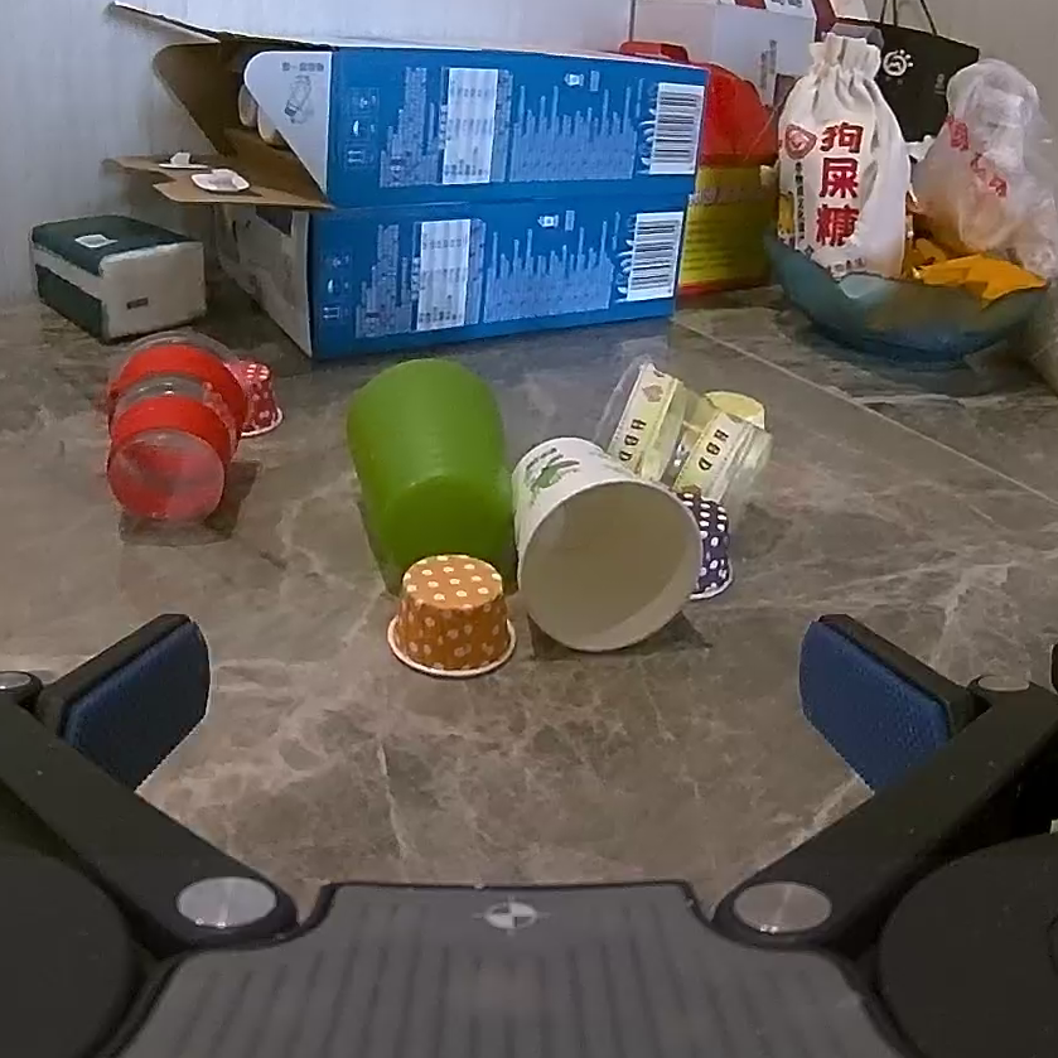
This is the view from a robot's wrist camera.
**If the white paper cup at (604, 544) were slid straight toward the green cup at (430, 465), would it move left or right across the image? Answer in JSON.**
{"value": "left"}

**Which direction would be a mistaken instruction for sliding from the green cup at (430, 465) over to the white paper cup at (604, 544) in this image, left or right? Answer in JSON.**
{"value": "left"}

